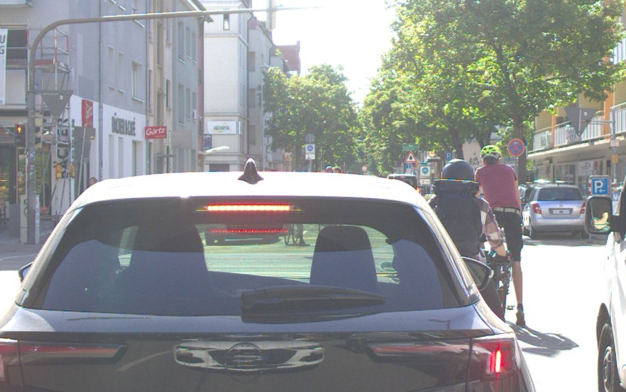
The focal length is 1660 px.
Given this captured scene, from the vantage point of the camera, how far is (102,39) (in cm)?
4986

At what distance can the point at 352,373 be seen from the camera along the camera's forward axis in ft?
15.4

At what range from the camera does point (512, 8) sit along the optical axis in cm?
5299

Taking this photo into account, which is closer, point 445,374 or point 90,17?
point 445,374

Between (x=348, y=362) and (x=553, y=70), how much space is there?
49602 mm

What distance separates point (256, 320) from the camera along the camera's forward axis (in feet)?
15.4

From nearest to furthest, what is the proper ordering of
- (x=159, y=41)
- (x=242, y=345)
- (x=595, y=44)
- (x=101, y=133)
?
(x=242, y=345), (x=101, y=133), (x=595, y=44), (x=159, y=41)

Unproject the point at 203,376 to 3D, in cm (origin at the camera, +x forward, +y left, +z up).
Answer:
(449, 30, -48)

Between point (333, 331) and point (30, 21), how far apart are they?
143 ft

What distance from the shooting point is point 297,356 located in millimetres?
4517

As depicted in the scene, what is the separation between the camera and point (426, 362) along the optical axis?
185 inches

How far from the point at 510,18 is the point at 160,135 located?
1561 cm

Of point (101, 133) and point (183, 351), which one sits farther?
point (101, 133)

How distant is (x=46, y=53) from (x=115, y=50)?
5071mm

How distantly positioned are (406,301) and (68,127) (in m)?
43.0

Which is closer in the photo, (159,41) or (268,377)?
(268,377)

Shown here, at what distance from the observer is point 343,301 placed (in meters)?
4.77

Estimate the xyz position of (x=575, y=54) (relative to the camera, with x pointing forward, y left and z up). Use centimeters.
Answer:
(5385, -856, 456)

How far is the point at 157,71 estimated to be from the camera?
6264 cm

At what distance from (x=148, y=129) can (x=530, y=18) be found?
15.2m

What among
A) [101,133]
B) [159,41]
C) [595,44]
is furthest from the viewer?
[159,41]

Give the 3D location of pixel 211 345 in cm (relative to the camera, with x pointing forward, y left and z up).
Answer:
(461, 28, -41)

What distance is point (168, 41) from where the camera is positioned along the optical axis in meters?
66.2
